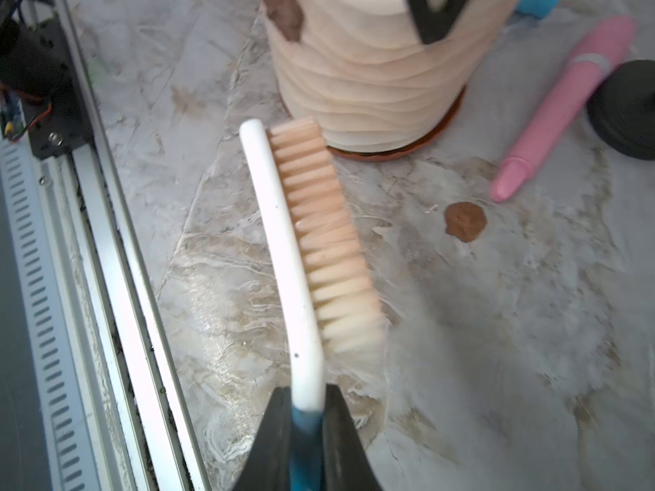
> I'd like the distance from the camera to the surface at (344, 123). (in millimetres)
The surface at (344, 123) sits about 249 mm away.
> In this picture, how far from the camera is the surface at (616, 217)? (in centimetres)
Somewhere near 30.9 cm.
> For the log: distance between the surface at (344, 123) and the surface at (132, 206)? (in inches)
10.0 in
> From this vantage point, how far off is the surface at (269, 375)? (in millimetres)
Roughly 264 mm.
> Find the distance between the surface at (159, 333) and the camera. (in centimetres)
It's 27.2 cm away.
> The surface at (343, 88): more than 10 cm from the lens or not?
Yes
